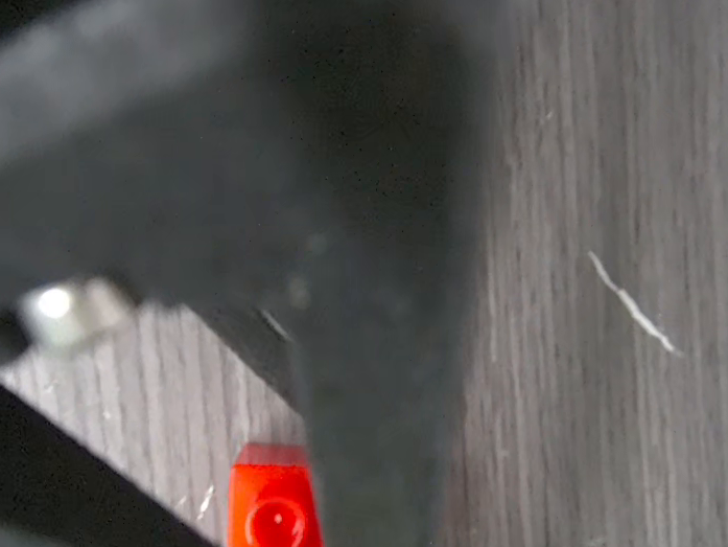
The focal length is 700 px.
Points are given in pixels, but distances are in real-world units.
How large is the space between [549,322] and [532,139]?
3.1cm

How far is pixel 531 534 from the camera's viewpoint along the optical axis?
0.420 ft

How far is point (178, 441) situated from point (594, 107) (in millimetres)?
95

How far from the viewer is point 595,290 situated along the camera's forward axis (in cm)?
13.2

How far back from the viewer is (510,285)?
131 mm

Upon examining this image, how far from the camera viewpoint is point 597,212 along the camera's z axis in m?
0.132

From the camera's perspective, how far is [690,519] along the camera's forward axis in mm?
130

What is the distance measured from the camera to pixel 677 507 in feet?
0.426

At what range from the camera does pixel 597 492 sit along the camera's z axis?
129 mm

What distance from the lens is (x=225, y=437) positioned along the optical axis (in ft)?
0.415

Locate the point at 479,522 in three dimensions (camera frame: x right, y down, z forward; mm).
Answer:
(22, 44, 127)

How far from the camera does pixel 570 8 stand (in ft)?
0.440

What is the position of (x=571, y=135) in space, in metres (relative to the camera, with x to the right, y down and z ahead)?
(0.038, -0.023, 0.133)

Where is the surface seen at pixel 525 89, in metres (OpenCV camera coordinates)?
(0.029, -0.030, 0.133)
